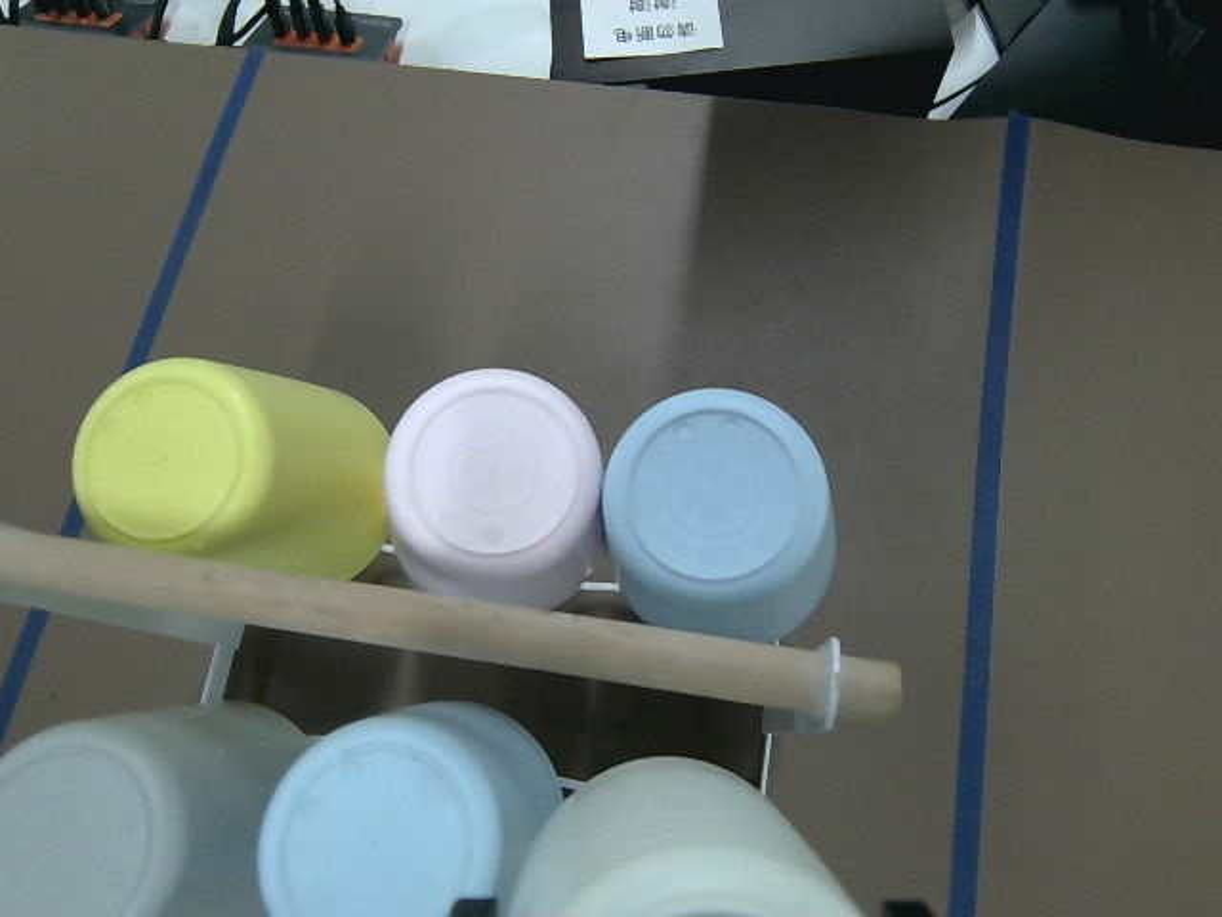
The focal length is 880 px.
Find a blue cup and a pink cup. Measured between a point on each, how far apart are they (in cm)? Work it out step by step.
Blue cup: pixel (718, 507), depth ≈ 22.3 cm
Pink cup: pixel (495, 480), depth ≈ 23.1 cm
Gap in the image plane ≈ 5.8 cm
Depth gap = 23.1 − 22.3 = 0.8 cm
Total distance = √(gap in the image plane² + depth gap²) = √(5.8² + 0.8²) = 5.9 cm
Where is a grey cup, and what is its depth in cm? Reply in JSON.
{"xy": [115, 801], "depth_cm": 21.1}
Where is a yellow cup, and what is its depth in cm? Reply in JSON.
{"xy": [220, 469], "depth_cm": 23.7}
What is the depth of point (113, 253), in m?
0.448
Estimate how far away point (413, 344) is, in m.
0.421
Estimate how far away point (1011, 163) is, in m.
0.429
